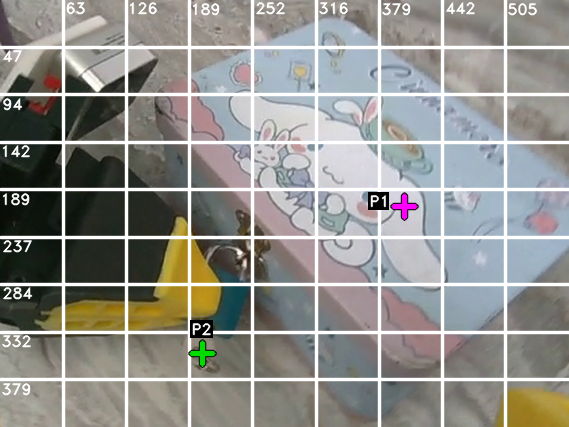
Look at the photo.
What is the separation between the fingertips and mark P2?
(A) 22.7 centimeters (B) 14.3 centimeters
(B)
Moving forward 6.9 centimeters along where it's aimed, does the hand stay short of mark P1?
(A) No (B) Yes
(B)
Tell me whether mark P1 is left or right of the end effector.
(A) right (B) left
(A)
